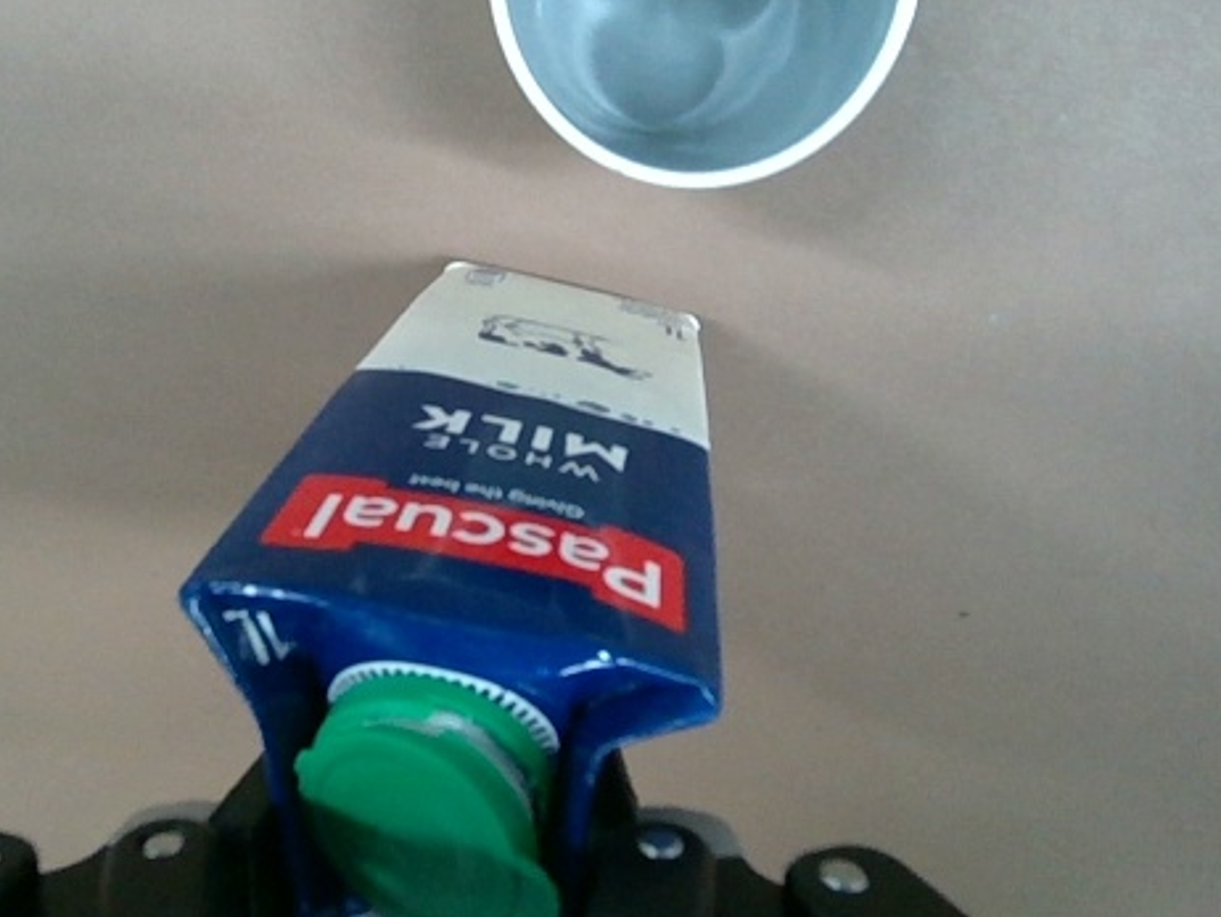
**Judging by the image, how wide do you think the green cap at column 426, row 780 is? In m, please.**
My estimate is 0.027 m.

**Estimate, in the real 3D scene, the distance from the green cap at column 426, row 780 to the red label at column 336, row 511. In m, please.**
Approximately 0.037 m.

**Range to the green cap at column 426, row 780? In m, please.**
Roughly 0.110 m from the viewpoint.

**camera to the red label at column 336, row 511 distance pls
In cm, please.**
Approximately 13.2 cm.

